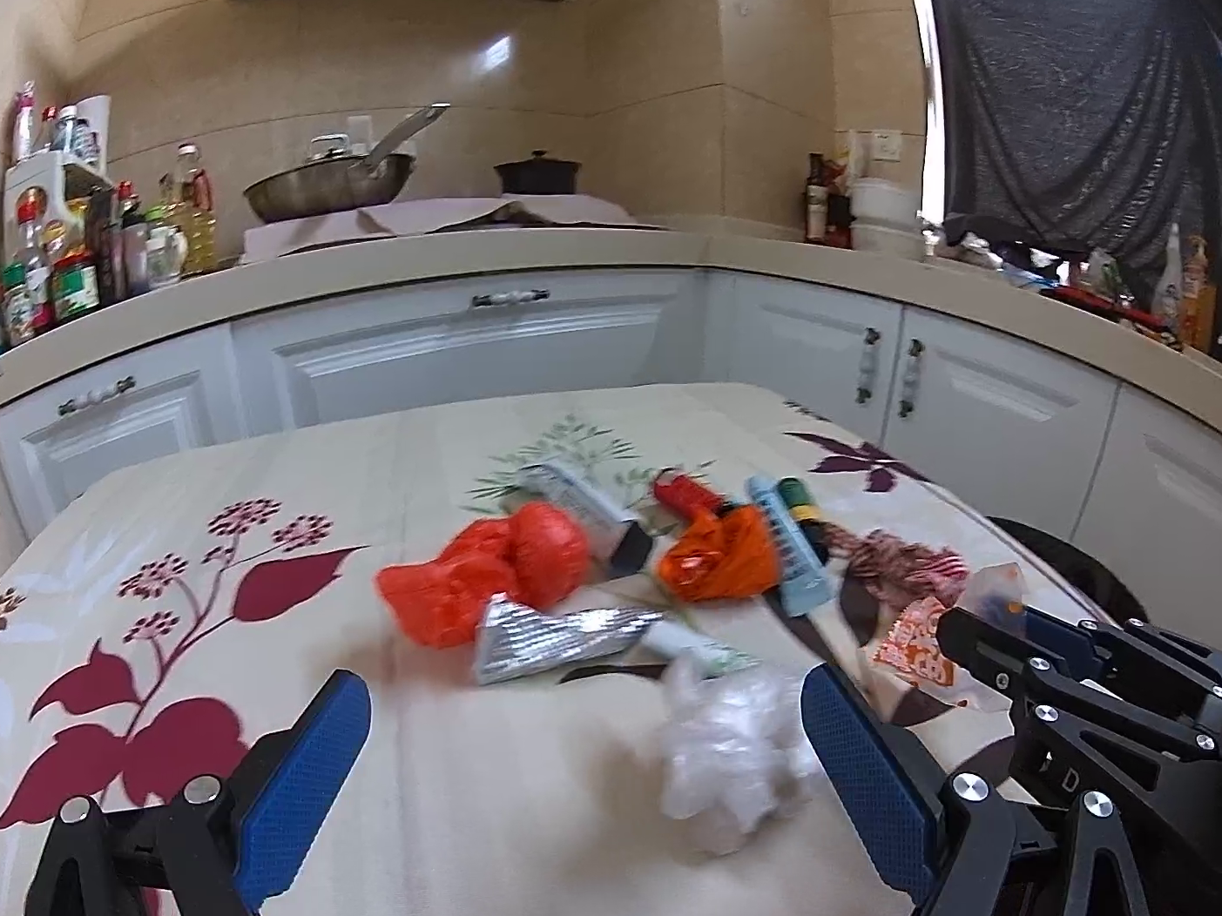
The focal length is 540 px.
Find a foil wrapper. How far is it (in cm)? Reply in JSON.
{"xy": [520, 639], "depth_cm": 19.8}
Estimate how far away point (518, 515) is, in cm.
22.9
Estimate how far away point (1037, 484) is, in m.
0.522
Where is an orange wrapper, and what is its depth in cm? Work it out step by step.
Location: (723, 556)
Edges: (709, 513), (722, 598)
Span in the image = sqrt((722 - 709)^2 + (598 - 513)^2) = 86 px
Real span: about 3.9 cm
Depth = focal length * real span / span in the image = 540 * 3.9 / 86 = 24.5 cm
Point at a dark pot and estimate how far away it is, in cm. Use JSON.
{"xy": [534, 175], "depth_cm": 89.8}
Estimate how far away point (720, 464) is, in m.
0.379
